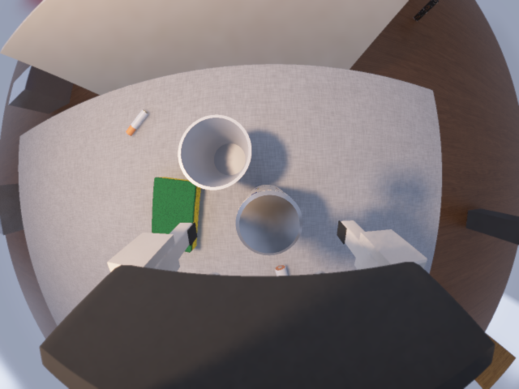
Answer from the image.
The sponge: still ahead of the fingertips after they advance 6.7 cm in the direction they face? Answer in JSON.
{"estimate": true}

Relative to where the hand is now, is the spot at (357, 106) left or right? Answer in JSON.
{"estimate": "right"}

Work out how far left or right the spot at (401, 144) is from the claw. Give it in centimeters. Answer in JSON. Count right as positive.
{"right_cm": 24.9}

